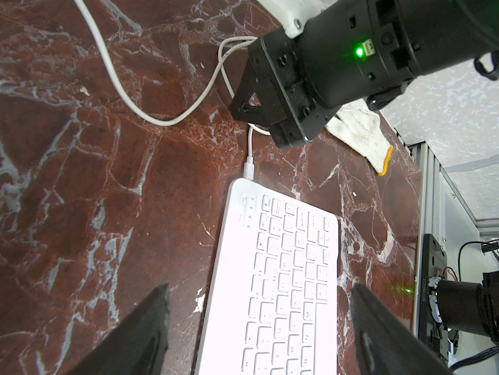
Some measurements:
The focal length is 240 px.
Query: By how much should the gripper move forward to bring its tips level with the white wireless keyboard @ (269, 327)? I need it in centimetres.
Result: 5.9
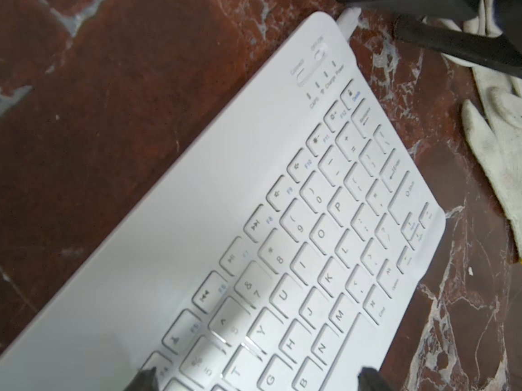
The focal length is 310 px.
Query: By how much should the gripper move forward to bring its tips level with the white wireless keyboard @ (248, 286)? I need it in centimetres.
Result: 4.1
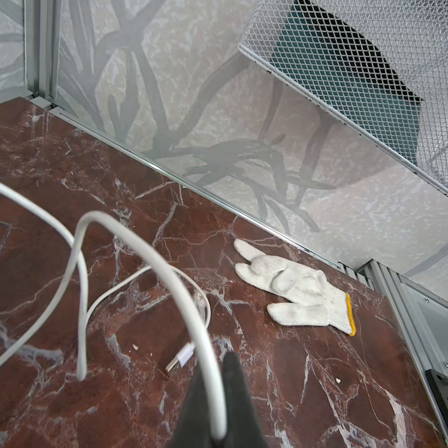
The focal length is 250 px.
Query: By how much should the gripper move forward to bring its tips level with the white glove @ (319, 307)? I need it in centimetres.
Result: 21.3
